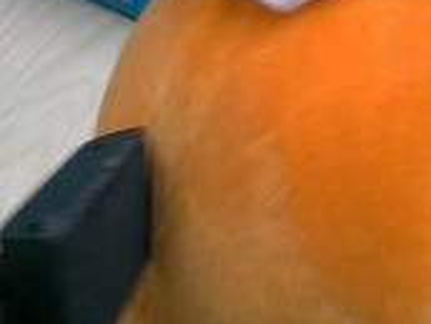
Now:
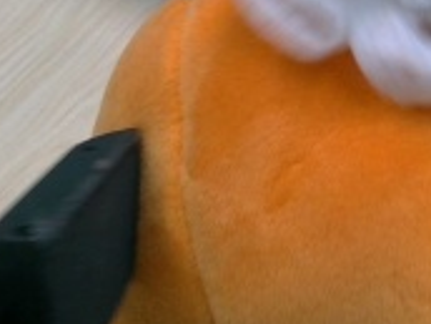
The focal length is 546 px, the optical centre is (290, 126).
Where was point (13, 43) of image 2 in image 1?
out of view
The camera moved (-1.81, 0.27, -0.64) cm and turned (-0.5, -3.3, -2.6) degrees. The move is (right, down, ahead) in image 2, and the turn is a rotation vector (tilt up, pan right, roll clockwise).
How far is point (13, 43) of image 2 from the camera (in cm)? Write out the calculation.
In image 1: out of view, so can't triangulate
Depth by eye ≈ 25.7 cm
